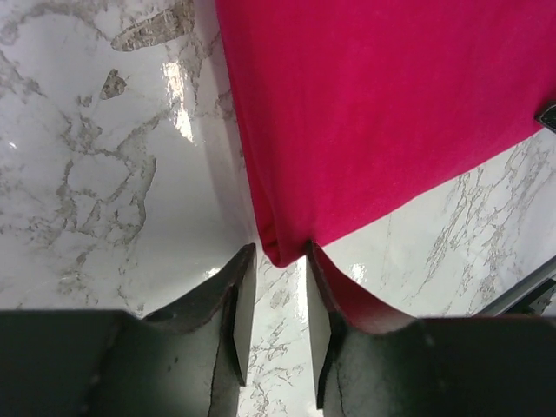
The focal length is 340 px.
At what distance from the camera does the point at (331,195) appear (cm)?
14 centimetres
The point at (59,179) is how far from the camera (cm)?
10 centimetres
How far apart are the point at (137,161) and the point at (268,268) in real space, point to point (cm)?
8 centimetres
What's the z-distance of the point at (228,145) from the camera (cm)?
13 centimetres
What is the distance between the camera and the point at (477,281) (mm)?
331 millimetres
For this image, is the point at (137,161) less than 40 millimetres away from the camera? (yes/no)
no
